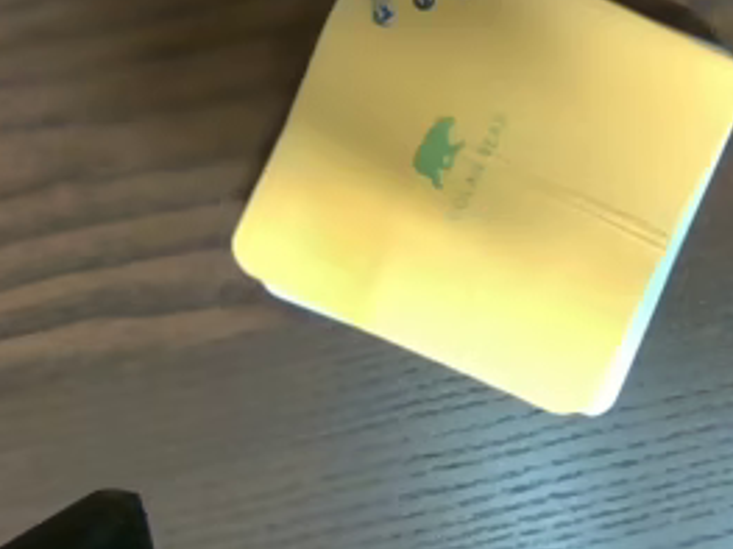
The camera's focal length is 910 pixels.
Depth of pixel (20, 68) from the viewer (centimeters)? About 20.6 cm
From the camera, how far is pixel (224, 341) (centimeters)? About 20.9 cm
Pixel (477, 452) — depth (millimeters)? About 205 mm
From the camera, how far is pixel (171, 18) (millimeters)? About 198 mm
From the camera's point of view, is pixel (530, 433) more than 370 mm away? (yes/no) No
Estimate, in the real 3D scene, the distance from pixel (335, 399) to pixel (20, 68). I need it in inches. About 3.9 in
